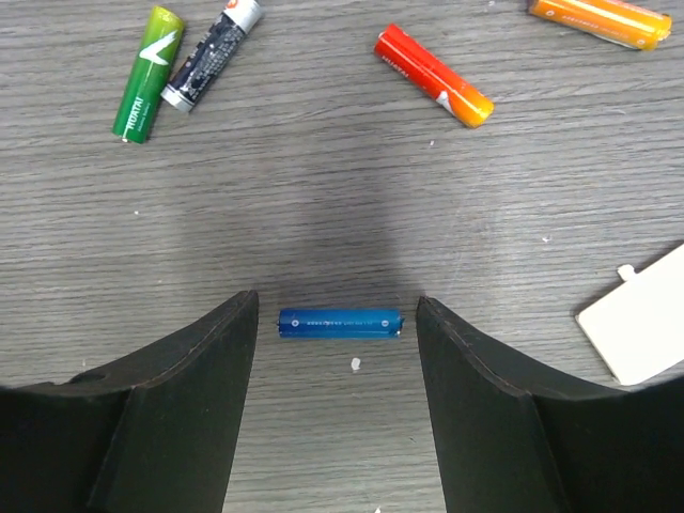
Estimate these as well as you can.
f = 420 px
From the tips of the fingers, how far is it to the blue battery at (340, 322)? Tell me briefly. 0.008 metres from the fingertips.
